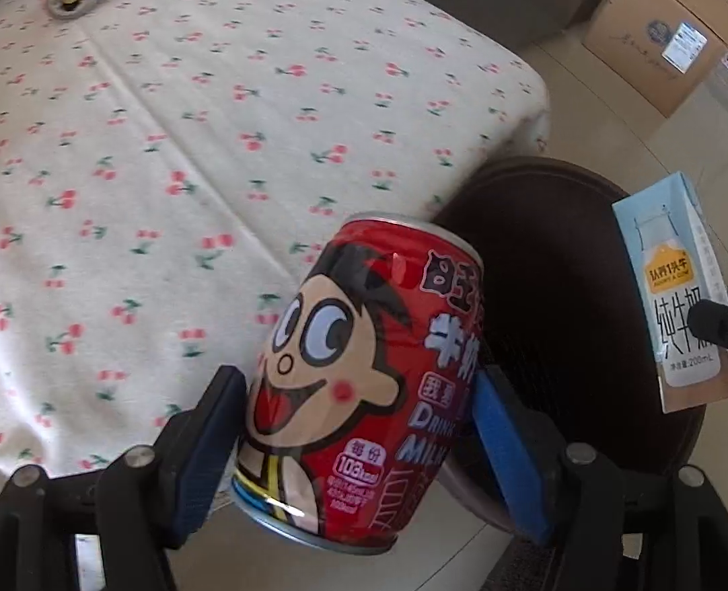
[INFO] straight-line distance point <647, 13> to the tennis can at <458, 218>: not in the image
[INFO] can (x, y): <358, 383>
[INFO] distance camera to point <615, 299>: 32.7 centimeters
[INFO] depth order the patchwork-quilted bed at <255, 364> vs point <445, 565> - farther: patchwork-quilted bed not found
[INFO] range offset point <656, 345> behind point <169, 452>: 9.7 centimeters
